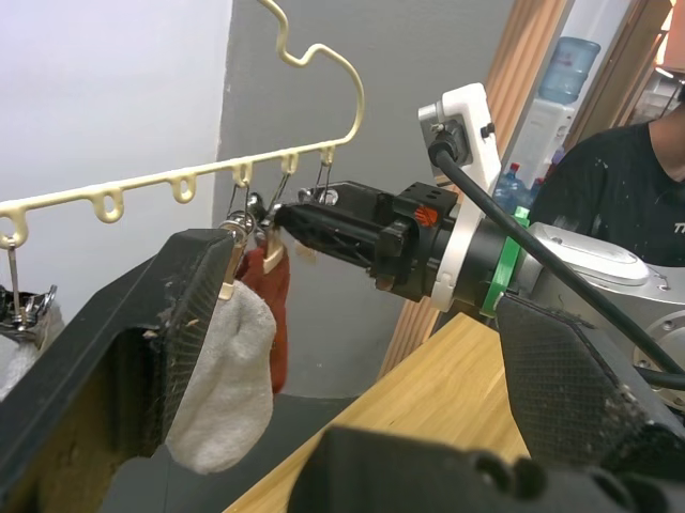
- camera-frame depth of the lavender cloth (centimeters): not in view
